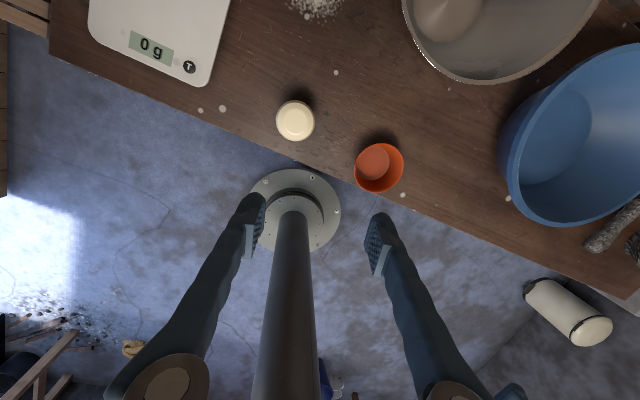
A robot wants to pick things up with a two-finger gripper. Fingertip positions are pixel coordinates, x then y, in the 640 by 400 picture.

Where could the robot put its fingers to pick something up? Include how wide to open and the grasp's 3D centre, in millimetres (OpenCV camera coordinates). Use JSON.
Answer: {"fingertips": [[270, 115], [319, 125]], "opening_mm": 83, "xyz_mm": [-41, -133, 393]}

